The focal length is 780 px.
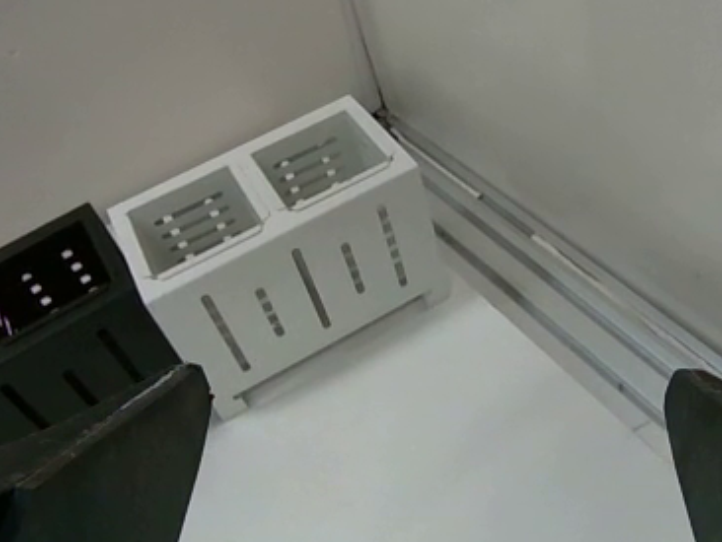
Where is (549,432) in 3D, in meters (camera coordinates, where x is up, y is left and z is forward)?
(-0.103, -0.121, 0.488)

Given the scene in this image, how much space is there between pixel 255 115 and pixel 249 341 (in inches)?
12.56

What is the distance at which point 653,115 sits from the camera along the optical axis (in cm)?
47.6

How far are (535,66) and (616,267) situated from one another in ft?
0.57

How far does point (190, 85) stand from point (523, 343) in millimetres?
388

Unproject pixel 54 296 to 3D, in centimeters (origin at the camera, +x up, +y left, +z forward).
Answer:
(-1.8, 21.4, 56.4)

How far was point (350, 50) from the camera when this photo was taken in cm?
78.5

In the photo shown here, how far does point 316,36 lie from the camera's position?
0.76m

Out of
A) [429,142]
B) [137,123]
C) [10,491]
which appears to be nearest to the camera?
[10,491]

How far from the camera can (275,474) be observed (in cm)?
51.8

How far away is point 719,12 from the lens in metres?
0.39

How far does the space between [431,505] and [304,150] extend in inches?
10.16

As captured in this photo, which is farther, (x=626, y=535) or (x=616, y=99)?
(x=616, y=99)

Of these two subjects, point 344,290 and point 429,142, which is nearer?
point 344,290

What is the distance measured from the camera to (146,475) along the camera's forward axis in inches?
4.95

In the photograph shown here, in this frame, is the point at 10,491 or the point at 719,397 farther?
the point at 719,397

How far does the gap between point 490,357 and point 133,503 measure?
17.17 inches

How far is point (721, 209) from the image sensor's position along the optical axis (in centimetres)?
46.8

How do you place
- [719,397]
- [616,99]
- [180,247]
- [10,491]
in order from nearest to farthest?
[10,491], [719,397], [616,99], [180,247]

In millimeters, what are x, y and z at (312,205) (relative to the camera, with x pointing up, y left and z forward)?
(40, 29, 488)

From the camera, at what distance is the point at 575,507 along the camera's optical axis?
0.45 metres

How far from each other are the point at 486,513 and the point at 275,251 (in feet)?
0.67

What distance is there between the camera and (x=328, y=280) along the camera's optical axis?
0.52 m
